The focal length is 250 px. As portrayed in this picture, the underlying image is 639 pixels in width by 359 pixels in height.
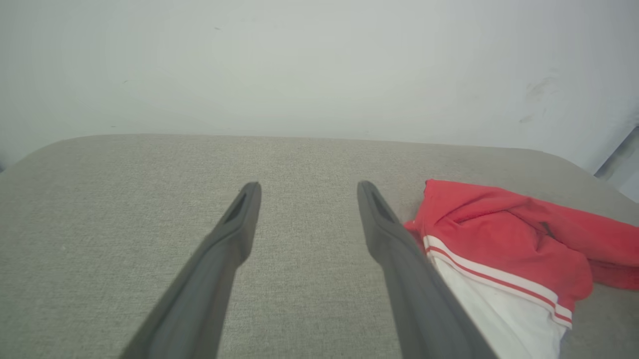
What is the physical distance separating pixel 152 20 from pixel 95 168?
324 mm

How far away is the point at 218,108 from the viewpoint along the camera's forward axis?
580 millimetres

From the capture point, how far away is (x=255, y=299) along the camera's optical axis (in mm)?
205

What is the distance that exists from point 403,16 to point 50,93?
0.80 m

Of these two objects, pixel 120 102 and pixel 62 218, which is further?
pixel 120 102

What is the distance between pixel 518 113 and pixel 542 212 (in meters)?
0.62

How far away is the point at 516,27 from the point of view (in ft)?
1.81

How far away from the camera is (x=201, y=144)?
0.42m

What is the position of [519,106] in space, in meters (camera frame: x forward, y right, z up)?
(0.674, 0.578, 0.188)

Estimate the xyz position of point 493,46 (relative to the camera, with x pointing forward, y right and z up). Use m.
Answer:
(0.572, 0.428, 0.305)

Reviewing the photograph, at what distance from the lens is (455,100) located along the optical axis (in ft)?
2.11

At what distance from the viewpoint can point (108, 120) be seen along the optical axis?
564 mm

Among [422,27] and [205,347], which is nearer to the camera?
[205,347]

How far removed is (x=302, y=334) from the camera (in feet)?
0.62

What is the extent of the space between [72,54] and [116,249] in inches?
20.14

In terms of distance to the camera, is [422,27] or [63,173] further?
[422,27]

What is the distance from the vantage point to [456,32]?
21.49 inches

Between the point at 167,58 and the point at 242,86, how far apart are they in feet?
0.53

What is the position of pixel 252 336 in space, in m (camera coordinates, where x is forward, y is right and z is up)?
(0.184, -0.050, -0.127)

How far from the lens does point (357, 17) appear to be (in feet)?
1.66

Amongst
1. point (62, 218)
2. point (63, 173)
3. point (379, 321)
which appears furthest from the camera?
point (63, 173)

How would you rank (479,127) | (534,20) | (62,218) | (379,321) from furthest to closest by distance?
1. (479,127)
2. (534,20)
3. (62,218)
4. (379,321)

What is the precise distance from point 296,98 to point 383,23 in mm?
251
